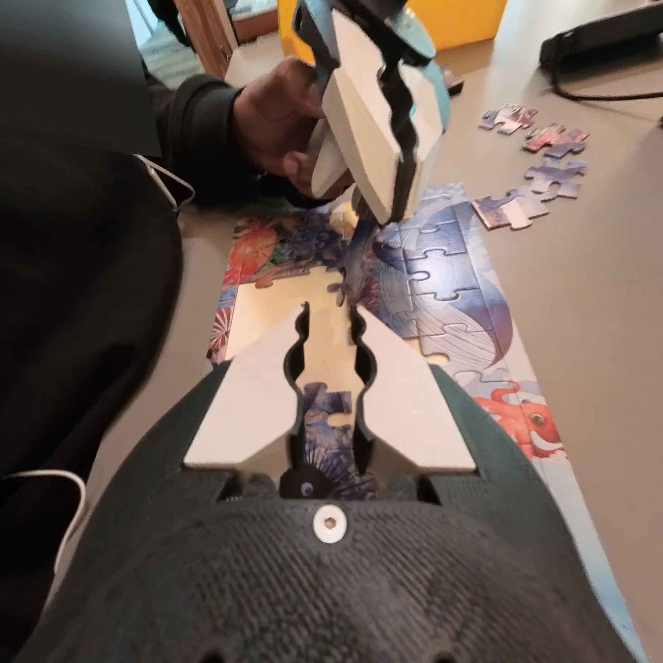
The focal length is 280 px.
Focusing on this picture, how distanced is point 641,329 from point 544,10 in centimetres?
50.3

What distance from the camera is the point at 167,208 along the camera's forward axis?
25.7 cm

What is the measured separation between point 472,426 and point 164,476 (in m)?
0.074

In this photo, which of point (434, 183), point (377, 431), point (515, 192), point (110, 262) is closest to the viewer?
point (377, 431)

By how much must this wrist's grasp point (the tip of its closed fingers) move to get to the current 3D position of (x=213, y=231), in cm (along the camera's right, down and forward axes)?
(-12.0, -8.7, 13.1)

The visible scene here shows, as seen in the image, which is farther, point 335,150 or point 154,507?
point 335,150

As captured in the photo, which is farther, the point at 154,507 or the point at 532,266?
the point at 532,266

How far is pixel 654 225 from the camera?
195 millimetres

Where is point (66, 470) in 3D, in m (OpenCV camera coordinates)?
(-0.169, 0.089, 0.177)

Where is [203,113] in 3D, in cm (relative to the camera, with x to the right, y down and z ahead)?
(-10.3, -17.6, 22.5)

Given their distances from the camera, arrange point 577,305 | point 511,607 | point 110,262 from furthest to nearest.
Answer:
1. point 110,262
2. point 577,305
3. point 511,607

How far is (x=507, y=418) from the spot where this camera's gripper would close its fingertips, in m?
0.116

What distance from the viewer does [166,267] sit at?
23.7cm

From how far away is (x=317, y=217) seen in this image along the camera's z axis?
0.866ft

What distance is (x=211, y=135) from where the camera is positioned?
0.229 metres

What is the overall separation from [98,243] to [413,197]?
21.9cm

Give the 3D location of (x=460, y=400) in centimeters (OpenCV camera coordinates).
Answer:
(3.7, 2.0, 8.0)

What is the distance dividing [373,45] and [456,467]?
18.1 centimetres

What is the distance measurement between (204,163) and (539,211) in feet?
0.943

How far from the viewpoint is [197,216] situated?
0.301 m

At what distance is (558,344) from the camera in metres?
0.168

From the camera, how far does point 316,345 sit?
0.198 meters

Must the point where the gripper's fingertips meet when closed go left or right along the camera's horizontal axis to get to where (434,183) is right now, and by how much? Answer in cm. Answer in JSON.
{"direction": "right", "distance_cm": 9.5}

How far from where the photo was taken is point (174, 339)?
0.225 metres

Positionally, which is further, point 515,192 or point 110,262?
point 515,192

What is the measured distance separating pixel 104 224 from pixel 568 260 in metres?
0.334

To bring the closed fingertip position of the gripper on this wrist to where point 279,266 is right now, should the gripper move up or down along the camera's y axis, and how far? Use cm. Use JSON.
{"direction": "up", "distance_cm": 4.2}
